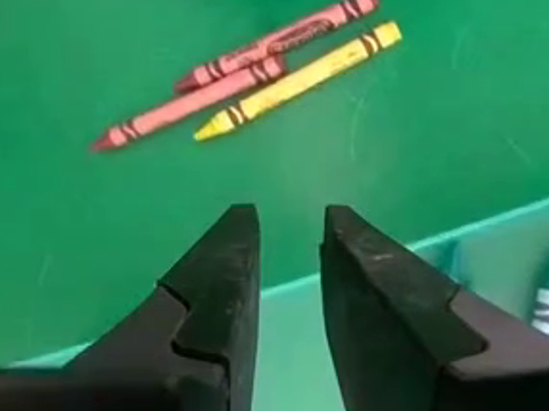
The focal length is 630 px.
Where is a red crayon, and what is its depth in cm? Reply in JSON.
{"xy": [358, 4], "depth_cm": 24.9}
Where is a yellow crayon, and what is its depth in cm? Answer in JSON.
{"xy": [384, 35], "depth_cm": 24.5}
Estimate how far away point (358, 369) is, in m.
0.085
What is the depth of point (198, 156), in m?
0.262
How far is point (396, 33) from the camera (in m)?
0.245
